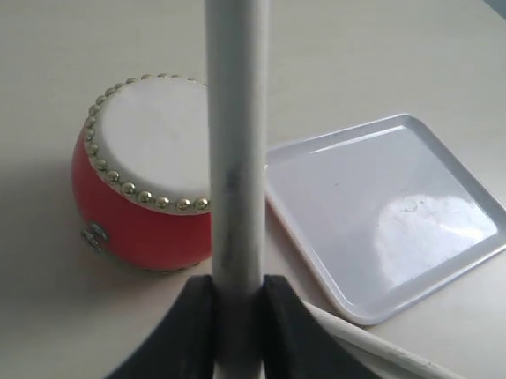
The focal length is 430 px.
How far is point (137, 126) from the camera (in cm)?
28.9
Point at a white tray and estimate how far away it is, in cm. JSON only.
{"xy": [481, 221], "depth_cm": 46.8}
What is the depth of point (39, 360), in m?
0.29
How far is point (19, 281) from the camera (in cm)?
31.6
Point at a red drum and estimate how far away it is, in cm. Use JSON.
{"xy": [148, 189], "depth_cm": 26.6}
